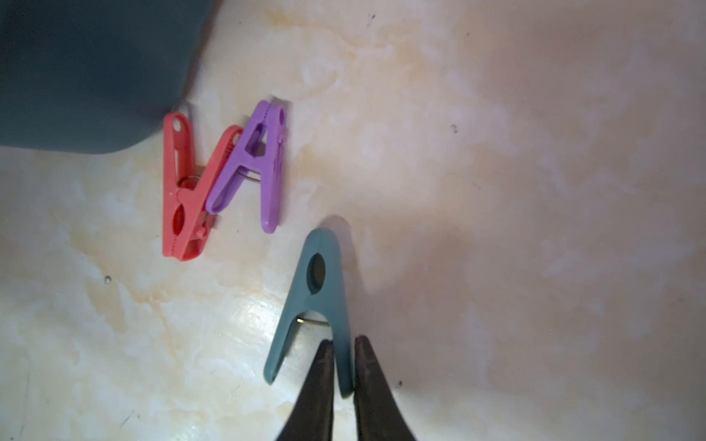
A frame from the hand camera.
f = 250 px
Q: To reach the teal clothespin seen at (321, 290) starting at the red clothespin seen at (183, 191), which would be the wrong way to move in the image, left or right?
[a] right
[b] left
A: b
Q: If the robot collected items in top-down order as shown in the photo, which of the teal clothespin seen at (321, 290) or the red clothespin seen at (183, 191) would be collected earlier?
[a] the red clothespin
[b] the teal clothespin
A: a
Q: Taking error as where the robot ended minus where it should be, in image x increasing rightward: if it should be at the teal clothespin seen at (321, 290) but ended at the red clothespin seen at (183, 191), is the error negative or positive?
[a] negative
[b] positive
A: a
